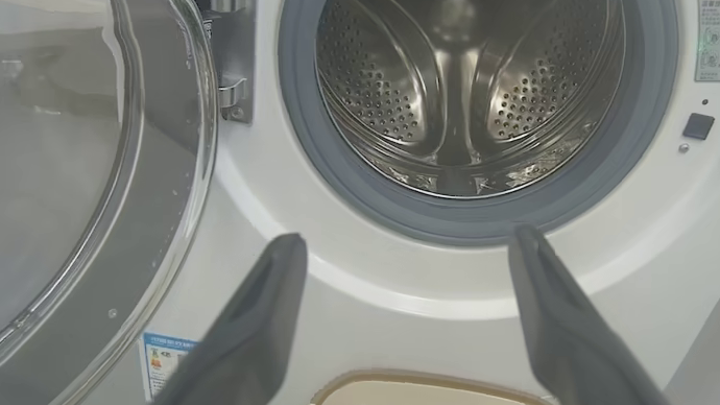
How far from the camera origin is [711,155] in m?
0.409

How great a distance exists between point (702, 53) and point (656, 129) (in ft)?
0.235

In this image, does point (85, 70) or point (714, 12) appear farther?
point (714, 12)

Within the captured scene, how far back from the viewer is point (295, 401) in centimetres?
59.8

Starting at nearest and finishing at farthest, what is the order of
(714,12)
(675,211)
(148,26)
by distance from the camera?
(148,26)
(714,12)
(675,211)

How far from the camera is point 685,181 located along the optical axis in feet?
1.397

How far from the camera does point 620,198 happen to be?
0.445 meters

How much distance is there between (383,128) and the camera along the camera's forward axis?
1.503ft

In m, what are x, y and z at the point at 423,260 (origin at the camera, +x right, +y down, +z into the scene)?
(0.062, 0.057, 0.505)

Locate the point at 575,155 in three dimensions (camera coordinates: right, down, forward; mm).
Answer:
(192, -41, 440)

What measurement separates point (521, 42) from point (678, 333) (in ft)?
1.112

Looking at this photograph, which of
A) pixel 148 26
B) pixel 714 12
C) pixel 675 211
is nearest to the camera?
pixel 148 26

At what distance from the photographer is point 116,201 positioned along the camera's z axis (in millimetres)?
311

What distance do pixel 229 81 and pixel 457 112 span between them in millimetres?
193

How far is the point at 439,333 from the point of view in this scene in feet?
1.732

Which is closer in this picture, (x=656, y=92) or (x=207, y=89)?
(x=207, y=89)

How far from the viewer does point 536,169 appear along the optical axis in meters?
0.457

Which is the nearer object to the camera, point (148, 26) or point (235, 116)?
point (148, 26)

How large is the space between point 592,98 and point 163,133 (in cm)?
33.1

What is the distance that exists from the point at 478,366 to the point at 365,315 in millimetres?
136

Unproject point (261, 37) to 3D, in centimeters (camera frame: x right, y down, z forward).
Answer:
(-7.6, -12.7, 39.7)

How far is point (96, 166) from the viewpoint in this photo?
302 millimetres

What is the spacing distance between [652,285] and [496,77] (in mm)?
250
